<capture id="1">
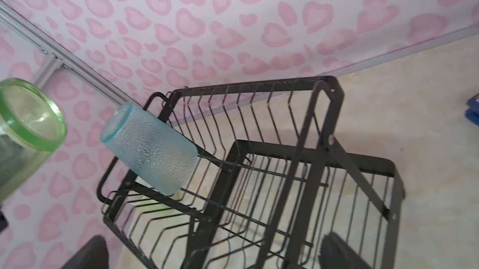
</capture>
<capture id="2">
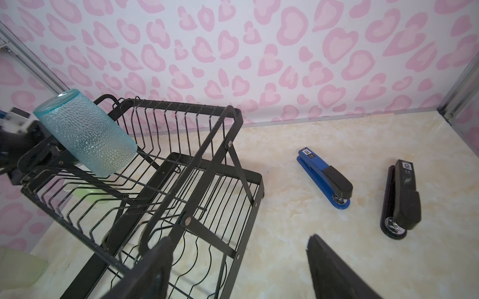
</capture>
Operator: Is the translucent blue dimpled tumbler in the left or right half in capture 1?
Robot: left
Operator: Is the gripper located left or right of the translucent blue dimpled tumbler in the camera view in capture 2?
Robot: right
